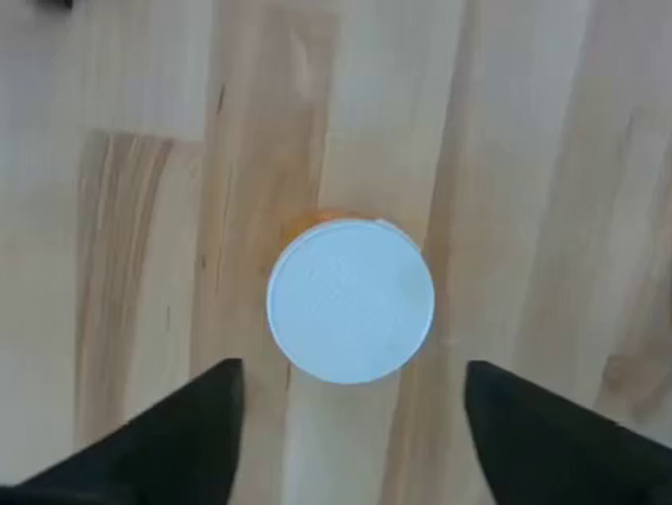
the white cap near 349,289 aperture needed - 1.7 inches
